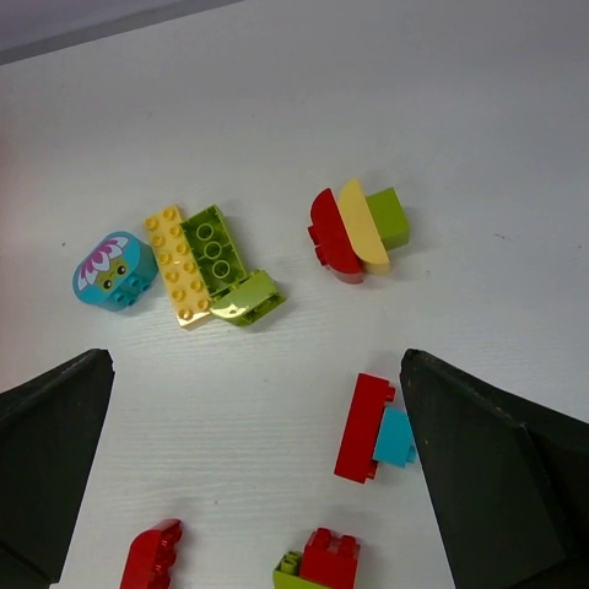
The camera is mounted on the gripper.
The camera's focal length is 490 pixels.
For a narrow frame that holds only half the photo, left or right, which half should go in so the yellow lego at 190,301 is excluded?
Right
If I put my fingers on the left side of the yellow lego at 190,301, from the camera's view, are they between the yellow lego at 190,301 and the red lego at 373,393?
No
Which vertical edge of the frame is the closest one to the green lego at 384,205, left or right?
Right
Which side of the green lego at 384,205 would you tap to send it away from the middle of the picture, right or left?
Left
